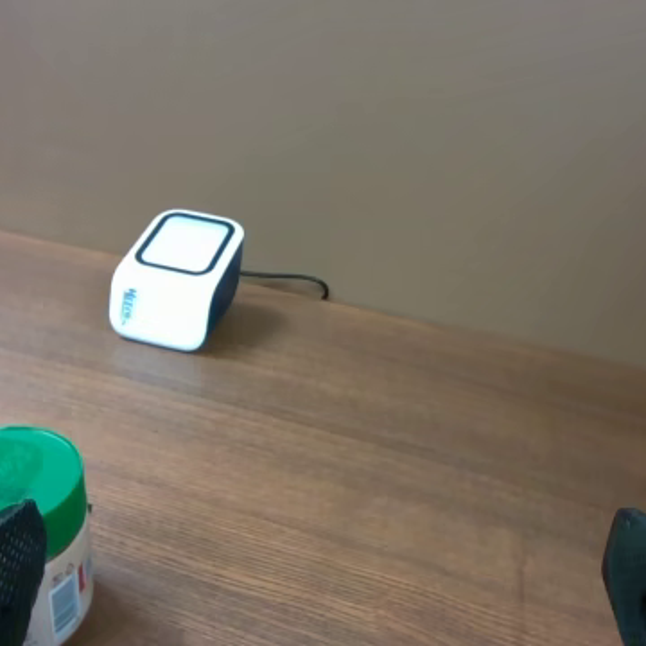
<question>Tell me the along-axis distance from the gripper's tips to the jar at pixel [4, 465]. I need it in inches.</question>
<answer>4.7in or so.</answer>
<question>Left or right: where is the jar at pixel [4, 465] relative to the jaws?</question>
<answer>Easy: left.</answer>
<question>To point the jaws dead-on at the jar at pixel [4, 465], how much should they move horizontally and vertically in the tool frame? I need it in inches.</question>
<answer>Shift 5.2in left and 3.2in down.</answer>
